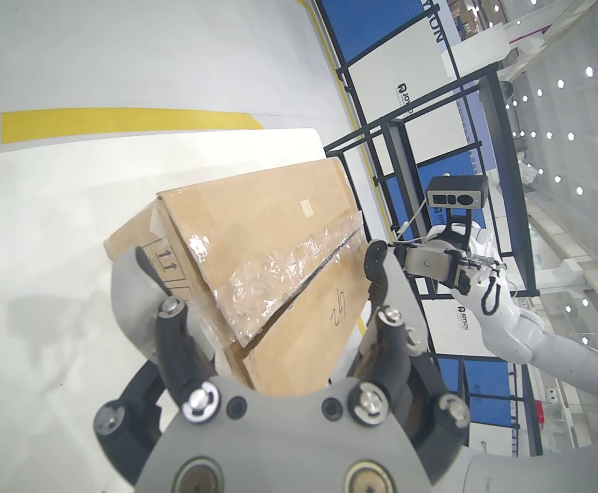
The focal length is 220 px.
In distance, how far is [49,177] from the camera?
21.5 cm

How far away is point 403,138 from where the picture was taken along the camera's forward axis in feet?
3.484

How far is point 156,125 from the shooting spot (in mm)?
932

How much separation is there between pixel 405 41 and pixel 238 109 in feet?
7.280

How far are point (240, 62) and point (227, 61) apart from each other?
0.410ft

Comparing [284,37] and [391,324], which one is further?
[284,37]

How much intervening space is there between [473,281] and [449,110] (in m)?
2.901

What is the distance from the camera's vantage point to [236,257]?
0.170m

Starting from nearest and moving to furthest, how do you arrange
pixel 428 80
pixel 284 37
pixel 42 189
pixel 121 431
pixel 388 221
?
pixel 121 431 < pixel 42 189 < pixel 284 37 < pixel 428 80 < pixel 388 221

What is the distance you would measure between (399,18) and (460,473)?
3.422 m

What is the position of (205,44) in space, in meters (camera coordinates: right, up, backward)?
(-0.460, 1.186, -1.215)

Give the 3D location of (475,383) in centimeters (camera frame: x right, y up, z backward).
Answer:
(280.3, -195.5, -309.2)

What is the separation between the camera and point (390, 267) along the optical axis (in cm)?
11.5

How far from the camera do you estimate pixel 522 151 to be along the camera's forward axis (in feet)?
2.080

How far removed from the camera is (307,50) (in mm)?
2159

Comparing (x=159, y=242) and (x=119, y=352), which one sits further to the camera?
(x=119, y=352)

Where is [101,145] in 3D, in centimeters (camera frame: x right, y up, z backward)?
(-22.2, 12.6, -25.5)

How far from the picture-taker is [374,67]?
8.066ft

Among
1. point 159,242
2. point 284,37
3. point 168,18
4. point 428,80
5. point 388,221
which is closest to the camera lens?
point 159,242

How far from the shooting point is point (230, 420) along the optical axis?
5.3 centimetres

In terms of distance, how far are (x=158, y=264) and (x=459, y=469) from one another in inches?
25.72

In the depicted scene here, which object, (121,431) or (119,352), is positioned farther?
(119,352)

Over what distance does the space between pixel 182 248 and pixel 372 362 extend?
4.97 inches
